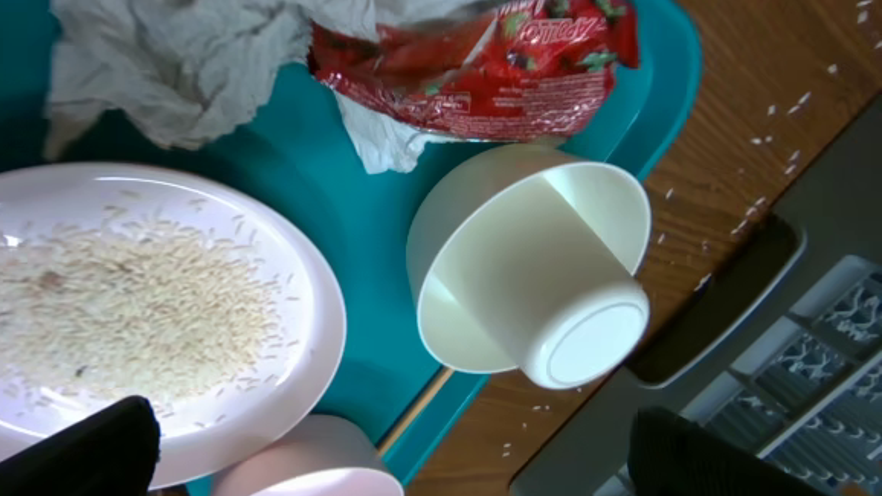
Query: I'm the arm. In my wrist camera, how far is the red wrapper located at (501, 78) above or below where I'm pointing?
Options: down 4.7 cm | up 4.7 cm
Result: up 4.7 cm
Query: Is the wooden stick located at (435, 383) on the gripper's right or left side?
Options: right | left
Result: right
Query: Estimate how much forward motion is left before the fingertips come level with the wooden stick located at (435, 383).
Options: 38.3 cm | 8.4 cm | 17.9 cm | 3.9 cm
Result: 17.9 cm
Query: Is the tool tip left of the red wrapper located at (501, 78)?
Options: Yes | No
Result: Yes
Query: Looking down the gripper's axis, how far ahead of the tips is the red wrapper located at (501, 78)?
Options: 42.8 cm | 13.2 cm | 23.8 cm
Result: 13.2 cm
